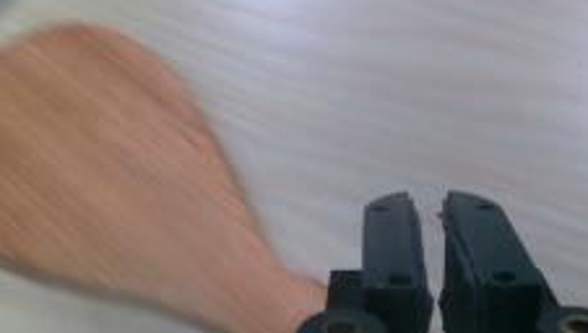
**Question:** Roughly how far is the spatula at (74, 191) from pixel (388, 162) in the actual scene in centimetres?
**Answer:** Around 8.8 centimeters, point to point.

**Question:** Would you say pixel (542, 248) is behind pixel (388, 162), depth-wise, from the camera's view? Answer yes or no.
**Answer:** No

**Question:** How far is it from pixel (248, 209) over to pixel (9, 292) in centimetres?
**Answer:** ~6.2 centimeters

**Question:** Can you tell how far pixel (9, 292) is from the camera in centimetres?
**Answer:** I'd say 15.1 centimeters.

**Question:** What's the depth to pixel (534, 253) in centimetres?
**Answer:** 13.7 centimeters.

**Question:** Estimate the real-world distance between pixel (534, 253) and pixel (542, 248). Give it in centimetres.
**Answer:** Estimated: 0.3 centimeters.

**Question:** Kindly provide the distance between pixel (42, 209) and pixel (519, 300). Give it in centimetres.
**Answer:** Somewhere around 13.7 centimeters.

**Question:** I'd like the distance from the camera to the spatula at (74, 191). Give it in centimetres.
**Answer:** Its depth is about 16.6 centimeters.

